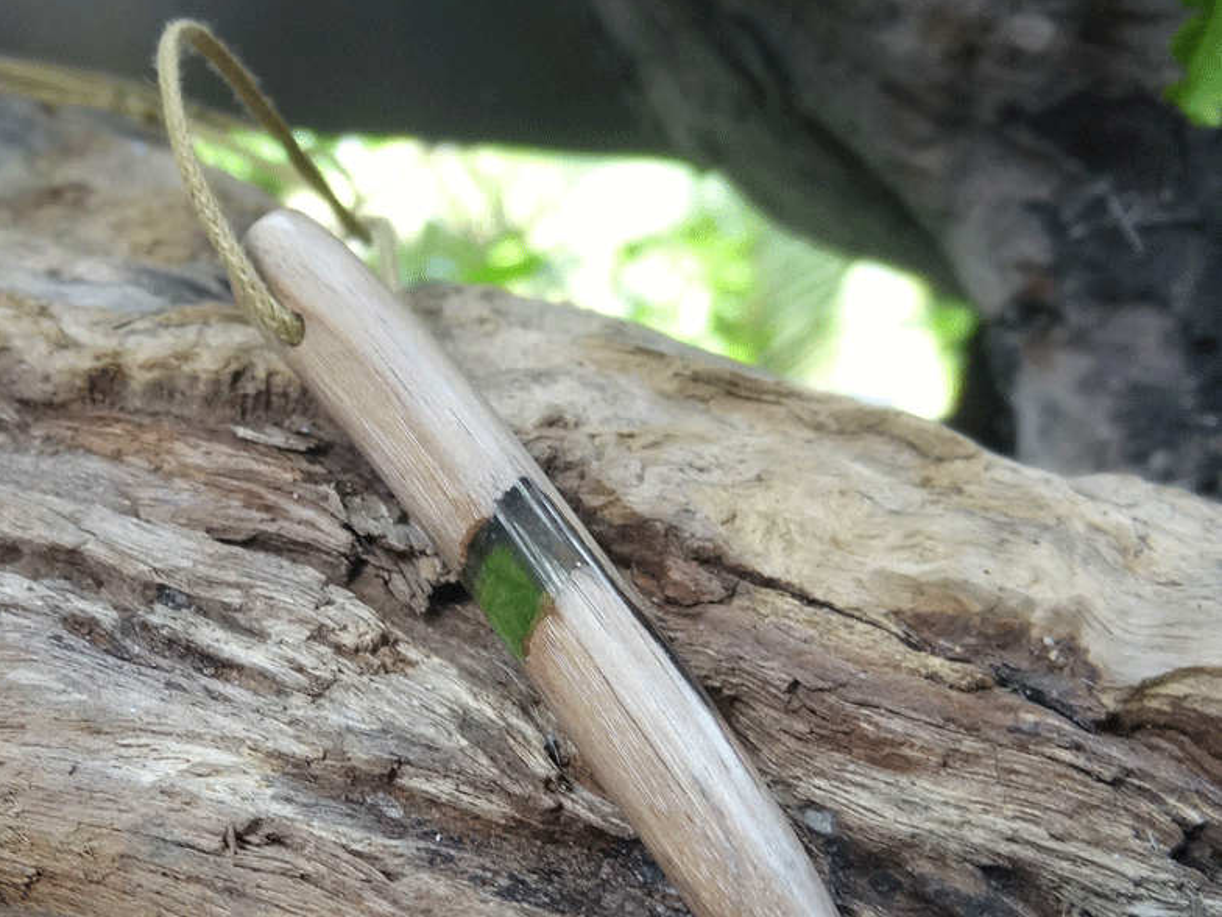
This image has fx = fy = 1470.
- From where this photo was taken, how far away is the beige cord loop at 200,184? I need it in cm. Return JSON.
- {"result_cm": 10}
- What distance separates the beige cord loop at 200,184 from the green resin inlay at 521,560? I need it in cm. Return JSON.
- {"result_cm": 4}
